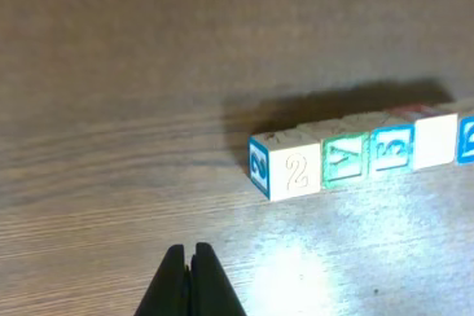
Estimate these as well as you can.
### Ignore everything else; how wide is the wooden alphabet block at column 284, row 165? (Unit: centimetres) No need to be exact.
4 cm

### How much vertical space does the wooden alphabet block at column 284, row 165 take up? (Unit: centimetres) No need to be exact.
3 cm

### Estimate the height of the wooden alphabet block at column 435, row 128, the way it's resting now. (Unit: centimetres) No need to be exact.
3 cm

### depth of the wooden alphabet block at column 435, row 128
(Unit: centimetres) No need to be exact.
24 cm

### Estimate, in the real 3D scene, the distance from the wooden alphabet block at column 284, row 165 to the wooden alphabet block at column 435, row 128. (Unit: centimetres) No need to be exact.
10 cm

